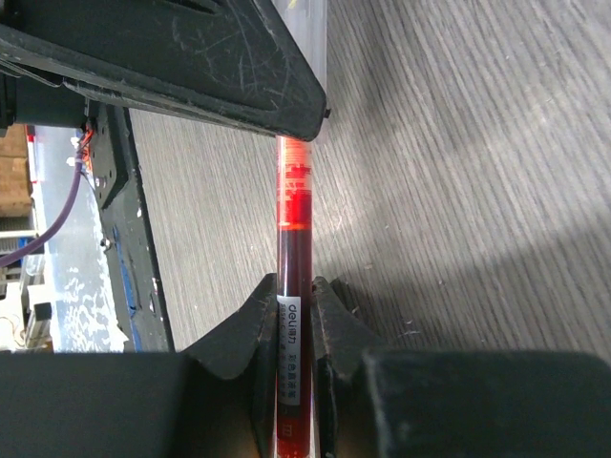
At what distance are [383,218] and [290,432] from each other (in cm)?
6.6

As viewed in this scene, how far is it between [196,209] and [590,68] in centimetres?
19.2

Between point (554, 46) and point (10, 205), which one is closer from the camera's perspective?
point (554, 46)

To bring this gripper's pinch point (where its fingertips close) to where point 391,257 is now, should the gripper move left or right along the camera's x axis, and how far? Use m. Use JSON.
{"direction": "right", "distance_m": 0.031}

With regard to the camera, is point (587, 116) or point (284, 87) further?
point (284, 87)

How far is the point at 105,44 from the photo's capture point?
9.0cm

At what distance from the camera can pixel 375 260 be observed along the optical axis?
130mm

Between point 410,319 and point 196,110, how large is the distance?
0.083 m

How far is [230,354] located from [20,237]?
3969mm

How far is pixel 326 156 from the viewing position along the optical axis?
0.145 metres

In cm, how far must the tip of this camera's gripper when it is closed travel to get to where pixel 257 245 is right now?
4.1

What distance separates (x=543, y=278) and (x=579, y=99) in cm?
3.8

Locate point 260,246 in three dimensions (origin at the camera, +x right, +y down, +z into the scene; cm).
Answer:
(-2.0, 0.8, 18.2)

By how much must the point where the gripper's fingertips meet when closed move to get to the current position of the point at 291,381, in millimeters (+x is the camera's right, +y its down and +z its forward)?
(1, 19, -43)

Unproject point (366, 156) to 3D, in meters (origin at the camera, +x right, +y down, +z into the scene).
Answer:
(0.019, -0.023, 0.131)

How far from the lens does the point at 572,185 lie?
87 millimetres

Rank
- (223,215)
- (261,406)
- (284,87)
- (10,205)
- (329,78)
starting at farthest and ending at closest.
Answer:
1. (10,205)
2. (223,215)
3. (329,78)
4. (284,87)
5. (261,406)

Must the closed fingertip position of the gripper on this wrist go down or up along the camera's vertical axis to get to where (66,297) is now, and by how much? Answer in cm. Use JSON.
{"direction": "down", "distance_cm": 7.5}

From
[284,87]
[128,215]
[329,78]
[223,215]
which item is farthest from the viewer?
[128,215]

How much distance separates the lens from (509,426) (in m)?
0.030

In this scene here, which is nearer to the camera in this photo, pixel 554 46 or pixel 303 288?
pixel 554 46

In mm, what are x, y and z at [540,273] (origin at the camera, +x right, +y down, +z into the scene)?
(53, 10, 93)

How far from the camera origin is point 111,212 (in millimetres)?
357

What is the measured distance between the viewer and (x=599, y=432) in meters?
0.030

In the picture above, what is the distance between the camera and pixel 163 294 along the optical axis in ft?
0.945

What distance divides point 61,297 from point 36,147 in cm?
28.9

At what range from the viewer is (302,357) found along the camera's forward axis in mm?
107
